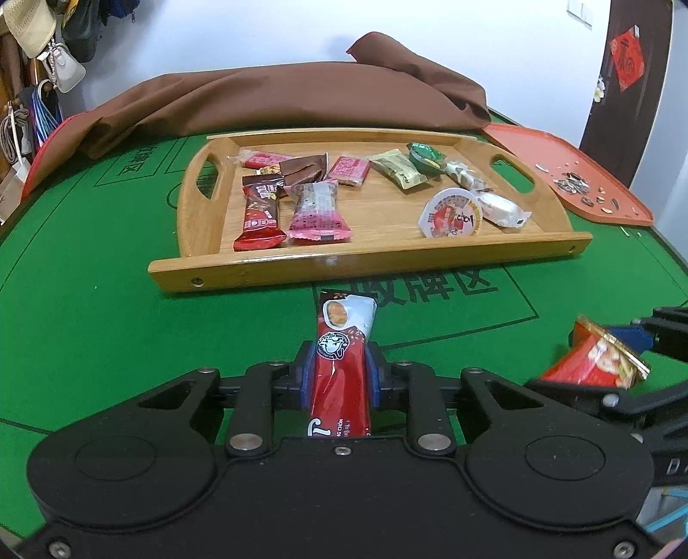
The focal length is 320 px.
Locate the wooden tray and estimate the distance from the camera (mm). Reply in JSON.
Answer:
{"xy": [369, 262], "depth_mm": 212}

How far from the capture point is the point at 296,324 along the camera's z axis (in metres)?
0.193

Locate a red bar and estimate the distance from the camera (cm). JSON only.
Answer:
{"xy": [258, 207], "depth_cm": 23.7}

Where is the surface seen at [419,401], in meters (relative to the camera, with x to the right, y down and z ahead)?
(0.020, 0.034, 0.078)

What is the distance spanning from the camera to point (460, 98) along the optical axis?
56.9cm

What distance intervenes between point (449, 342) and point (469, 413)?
11.0 centimetres

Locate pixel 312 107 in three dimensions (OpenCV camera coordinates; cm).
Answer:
(-4.7, -25.8, 45.7)

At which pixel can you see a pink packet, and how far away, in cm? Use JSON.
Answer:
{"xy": [317, 209], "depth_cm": 23.1}

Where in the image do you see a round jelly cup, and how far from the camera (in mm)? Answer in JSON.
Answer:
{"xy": [451, 212], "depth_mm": 225}

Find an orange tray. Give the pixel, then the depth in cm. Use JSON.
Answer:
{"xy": [572, 173], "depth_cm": 41.0}

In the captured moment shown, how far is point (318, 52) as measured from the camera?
0.831 m

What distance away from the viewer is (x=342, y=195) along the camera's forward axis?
290 mm

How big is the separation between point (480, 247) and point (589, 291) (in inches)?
5.14

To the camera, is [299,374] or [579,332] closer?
[299,374]

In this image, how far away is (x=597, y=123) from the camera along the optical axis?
3.444 ft

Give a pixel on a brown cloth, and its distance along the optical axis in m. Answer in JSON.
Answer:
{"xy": [279, 104], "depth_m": 0.445}

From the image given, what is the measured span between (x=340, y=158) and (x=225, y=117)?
9.32 inches

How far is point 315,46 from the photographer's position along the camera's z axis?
815 mm

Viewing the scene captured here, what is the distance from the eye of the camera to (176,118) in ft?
1.346

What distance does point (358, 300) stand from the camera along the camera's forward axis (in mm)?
191

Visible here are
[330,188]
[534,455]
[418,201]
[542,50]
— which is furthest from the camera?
[542,50]

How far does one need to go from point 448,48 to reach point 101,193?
1.090m

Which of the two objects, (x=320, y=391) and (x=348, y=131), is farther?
(x=348, y=131)
